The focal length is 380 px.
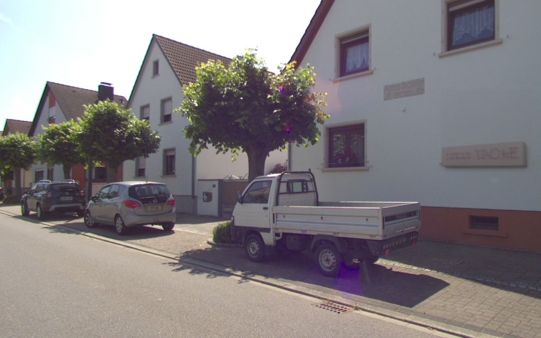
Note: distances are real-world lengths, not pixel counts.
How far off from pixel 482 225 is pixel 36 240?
11.7 meters

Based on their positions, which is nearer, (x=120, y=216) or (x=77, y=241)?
(x=77, y=241)

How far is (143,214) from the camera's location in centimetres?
1156

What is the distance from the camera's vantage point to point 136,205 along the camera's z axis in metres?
11.5

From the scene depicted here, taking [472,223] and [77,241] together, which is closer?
[472,223]

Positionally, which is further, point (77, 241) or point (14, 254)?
point (77, 241)

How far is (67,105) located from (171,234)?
2710 cm

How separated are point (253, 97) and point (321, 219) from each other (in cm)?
453

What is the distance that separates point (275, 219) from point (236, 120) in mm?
4060

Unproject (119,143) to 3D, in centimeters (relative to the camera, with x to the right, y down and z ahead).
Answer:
(-608, -102, 1564)

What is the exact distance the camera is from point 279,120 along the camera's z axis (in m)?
9.43

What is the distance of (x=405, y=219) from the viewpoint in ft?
19.8

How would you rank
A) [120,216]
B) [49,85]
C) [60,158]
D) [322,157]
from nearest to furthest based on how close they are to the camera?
[120,216]
[322,157]
[60,158]
[49,85]

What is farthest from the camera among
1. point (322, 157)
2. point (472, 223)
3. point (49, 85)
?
point (49, 85)

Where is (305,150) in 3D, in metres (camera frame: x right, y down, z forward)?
(1.24, -0.62, 13.03)

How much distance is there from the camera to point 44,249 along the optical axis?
30.2 ft

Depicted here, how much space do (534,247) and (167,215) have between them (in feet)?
32.4

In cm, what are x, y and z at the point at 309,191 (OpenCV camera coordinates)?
(82, 44, 772)

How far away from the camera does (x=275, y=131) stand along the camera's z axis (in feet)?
31.8

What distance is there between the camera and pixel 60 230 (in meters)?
13.5

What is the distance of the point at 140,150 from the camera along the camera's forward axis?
54.1 feet

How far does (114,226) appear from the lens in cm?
1185

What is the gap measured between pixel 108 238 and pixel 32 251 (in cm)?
250
